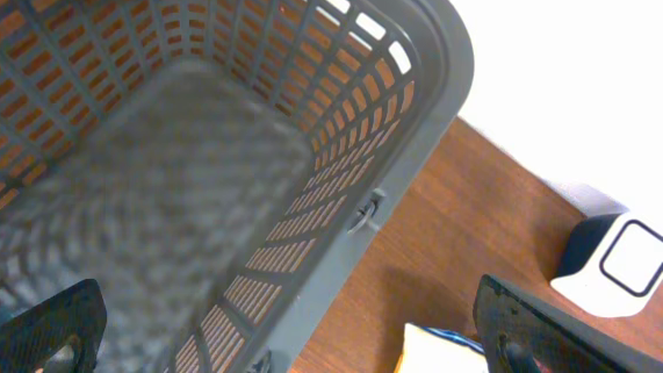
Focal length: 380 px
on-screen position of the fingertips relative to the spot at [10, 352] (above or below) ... Above.
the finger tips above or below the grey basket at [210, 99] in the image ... Below.
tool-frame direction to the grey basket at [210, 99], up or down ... Down.
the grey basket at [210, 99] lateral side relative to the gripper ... Left.
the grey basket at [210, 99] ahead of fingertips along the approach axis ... 399 mm.
